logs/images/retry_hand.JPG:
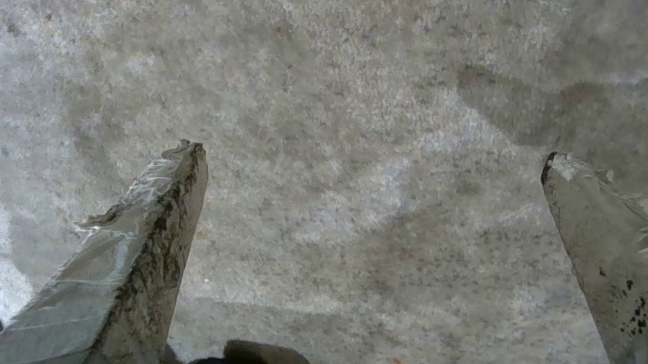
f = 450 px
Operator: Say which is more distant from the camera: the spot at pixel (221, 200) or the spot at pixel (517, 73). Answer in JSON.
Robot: {"result": "spot at pixel (221, 200)"}
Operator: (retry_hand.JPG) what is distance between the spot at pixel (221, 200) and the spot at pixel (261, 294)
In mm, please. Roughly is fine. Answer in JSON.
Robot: {"result_mm": 89}
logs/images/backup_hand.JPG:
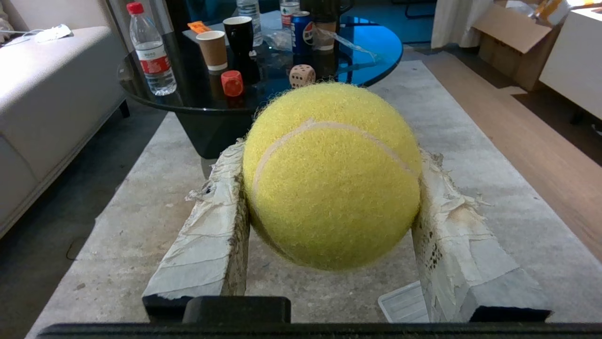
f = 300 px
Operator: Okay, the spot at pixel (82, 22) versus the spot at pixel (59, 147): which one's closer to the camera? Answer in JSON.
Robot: {"result": "spot at pixel (59, 147)"}
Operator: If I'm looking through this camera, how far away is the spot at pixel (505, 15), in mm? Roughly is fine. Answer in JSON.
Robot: {"result_mm": 1652}
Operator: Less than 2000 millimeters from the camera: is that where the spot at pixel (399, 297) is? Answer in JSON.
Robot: {"result": true}
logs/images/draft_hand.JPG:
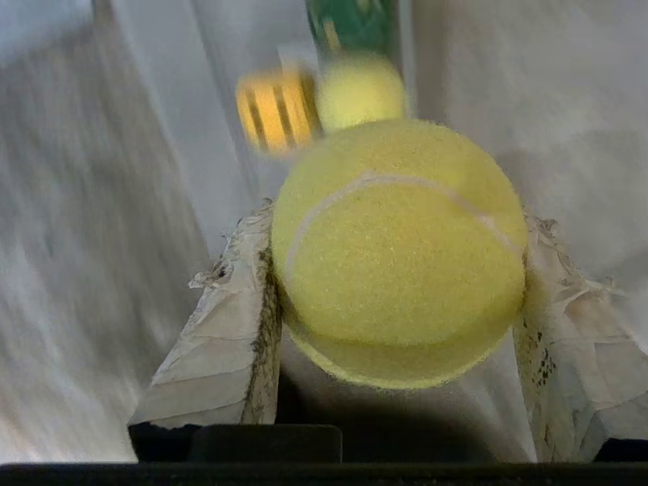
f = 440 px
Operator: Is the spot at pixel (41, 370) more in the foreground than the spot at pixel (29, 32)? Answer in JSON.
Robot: {"result": false}
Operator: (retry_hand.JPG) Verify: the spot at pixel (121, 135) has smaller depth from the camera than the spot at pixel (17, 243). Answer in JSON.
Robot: {"result": true}
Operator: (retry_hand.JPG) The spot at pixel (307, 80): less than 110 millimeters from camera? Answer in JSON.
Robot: {"result": false}
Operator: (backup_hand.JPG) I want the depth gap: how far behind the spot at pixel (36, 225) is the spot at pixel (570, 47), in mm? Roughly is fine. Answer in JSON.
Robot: {"result_mm": 231}
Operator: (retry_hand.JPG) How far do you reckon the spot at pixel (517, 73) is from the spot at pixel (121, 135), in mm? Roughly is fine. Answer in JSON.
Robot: {"result_mm": 271}
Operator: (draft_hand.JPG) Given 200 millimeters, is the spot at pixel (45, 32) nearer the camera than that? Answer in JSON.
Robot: {"result": false}
